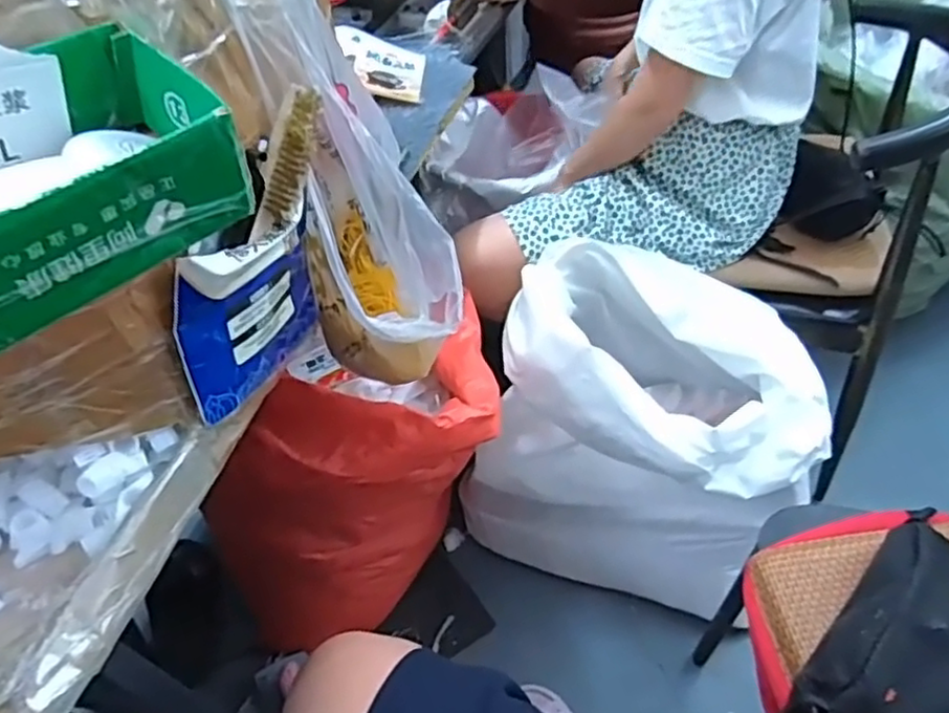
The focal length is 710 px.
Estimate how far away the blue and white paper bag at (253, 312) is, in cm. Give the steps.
Opposite edges: (303, 201), (207, 424)
True span ≈ 17.9 cm
Span in pixels = √((303 − 207)² + (424 − 201)²) = 243 px
Depth = focal length × true span / span in pixels = 710 × 17.9 / 243 = 52.3 cm
